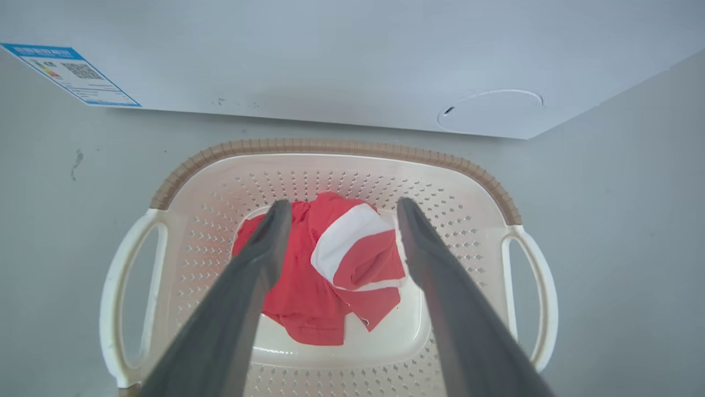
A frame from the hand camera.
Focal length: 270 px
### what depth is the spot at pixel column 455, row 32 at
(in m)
It's 0.203m away.

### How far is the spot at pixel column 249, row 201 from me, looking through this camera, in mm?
Depth: 288mm.

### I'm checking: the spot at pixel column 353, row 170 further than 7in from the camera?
Yep.

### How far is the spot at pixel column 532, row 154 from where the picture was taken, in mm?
Roughly 422mm.

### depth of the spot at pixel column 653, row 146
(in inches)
I'd estimate 17.9in.

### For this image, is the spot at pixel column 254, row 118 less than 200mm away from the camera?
Nope.

